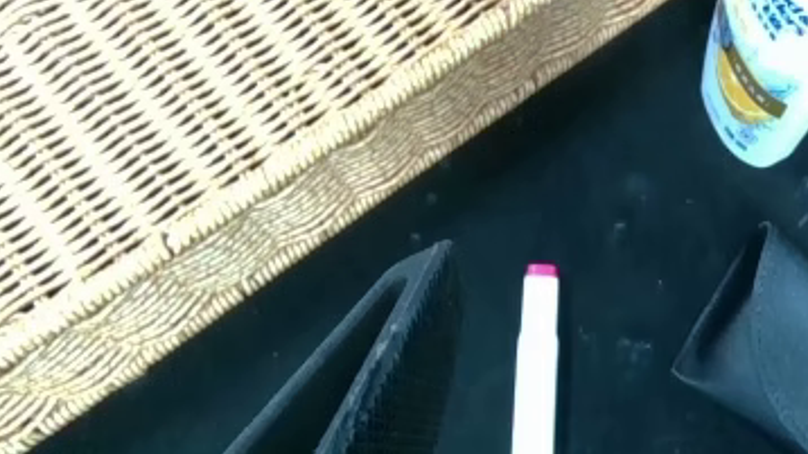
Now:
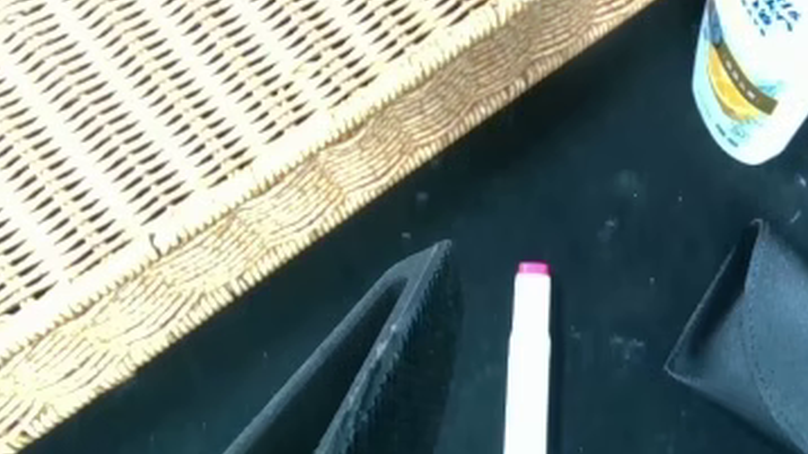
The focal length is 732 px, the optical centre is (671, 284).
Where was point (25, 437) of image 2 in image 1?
[38, 434]
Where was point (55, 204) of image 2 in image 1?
[68, 203]
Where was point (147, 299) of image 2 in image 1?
[159, 298]
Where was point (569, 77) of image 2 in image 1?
[578, 80]
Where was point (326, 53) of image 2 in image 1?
[337, 54]
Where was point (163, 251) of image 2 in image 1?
[176, 251]
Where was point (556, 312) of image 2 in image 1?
[564, 314]
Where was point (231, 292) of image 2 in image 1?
[242, 292]
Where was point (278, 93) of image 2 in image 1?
[290, 94]
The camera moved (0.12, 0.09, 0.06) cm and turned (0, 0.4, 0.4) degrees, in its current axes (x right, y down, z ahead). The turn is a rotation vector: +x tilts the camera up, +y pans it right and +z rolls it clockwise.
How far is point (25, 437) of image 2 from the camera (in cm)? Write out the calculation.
Match in image 1: (38, 434)
Lens distortion: too large to triangulate
Estimated depth ≈ 26.4 cm
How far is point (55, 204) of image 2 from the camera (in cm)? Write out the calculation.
Match in image 1: (68, 203)
Lens distortion: too large to triangulate
Estimated depth ≈ 27.7 cm
